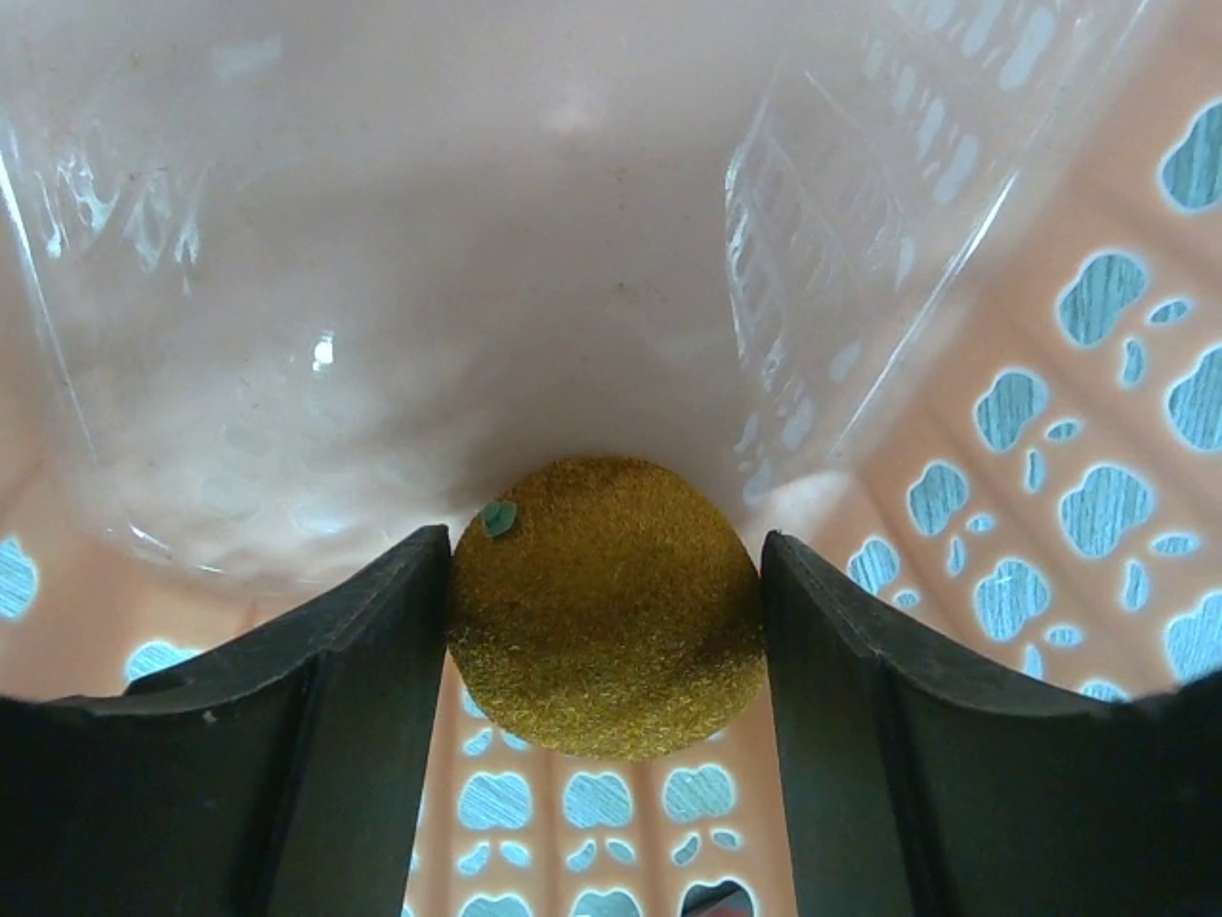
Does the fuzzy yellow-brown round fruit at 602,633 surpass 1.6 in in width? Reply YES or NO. YES
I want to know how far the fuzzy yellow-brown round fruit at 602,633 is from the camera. 12 cm
